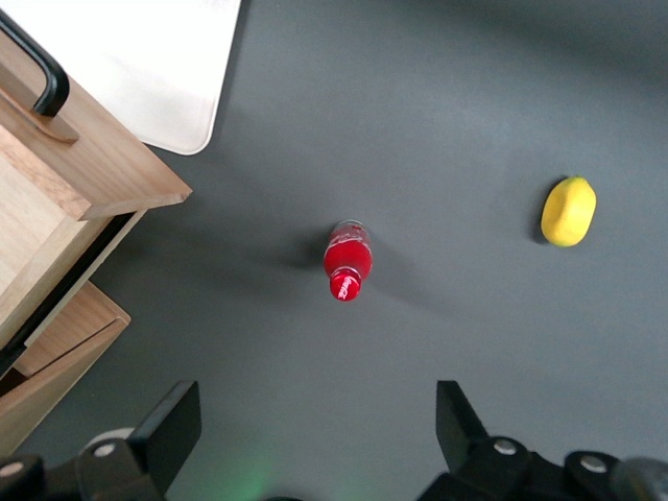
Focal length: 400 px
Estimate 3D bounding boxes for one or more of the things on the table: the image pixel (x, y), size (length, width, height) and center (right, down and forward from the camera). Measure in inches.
- red soda bottle: [348, 258]; [1.9, 1.7, 7.6]; [0.7, -0.1, 17.8] in
- yellow lemon: [569, 209]; [3.2, 1.7, 2.2]; [11.3, -2.0, 19.5] in

